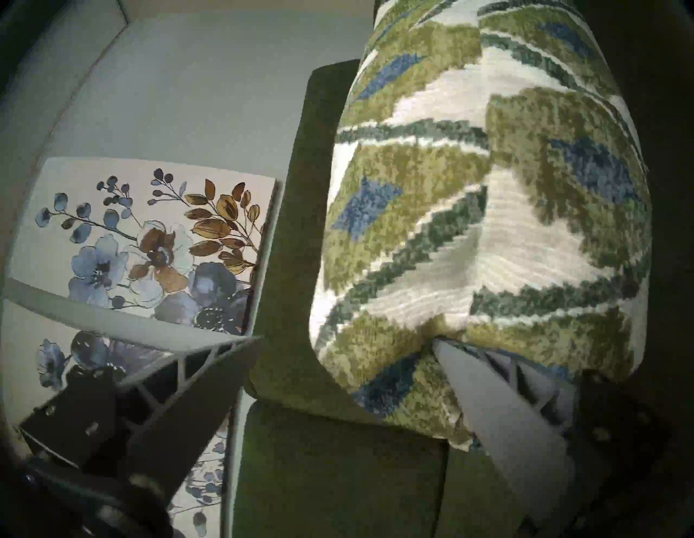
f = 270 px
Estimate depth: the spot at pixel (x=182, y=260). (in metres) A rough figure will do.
0.90 m

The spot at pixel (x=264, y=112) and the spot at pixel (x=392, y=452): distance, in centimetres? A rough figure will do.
132 cm

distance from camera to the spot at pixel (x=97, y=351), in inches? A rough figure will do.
31 in

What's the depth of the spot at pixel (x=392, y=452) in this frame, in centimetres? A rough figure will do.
45 cm

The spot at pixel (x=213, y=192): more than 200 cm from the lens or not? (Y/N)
N

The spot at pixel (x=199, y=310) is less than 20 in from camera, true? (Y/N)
N

